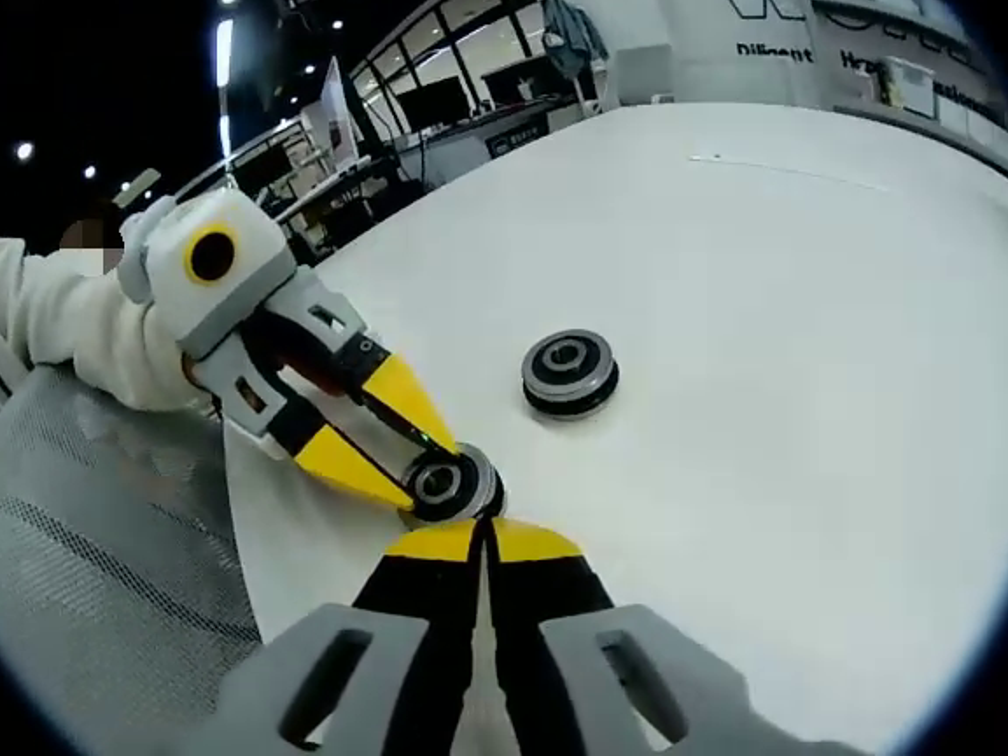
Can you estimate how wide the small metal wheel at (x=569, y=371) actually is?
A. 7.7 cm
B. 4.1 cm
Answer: B
